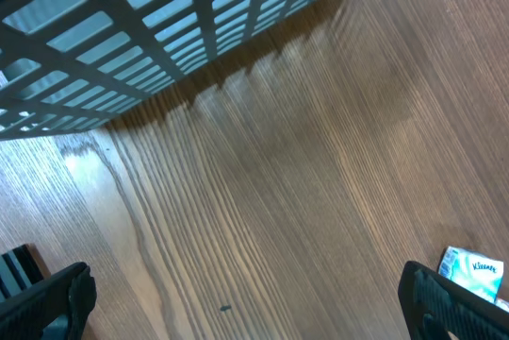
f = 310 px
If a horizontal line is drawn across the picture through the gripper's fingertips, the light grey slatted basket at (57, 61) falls above it.
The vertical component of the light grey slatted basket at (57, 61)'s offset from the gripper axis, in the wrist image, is 0.056 metres up.
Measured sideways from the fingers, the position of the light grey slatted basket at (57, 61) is 0.085 metres to the left.
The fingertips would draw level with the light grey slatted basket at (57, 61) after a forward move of 0.073 metres.
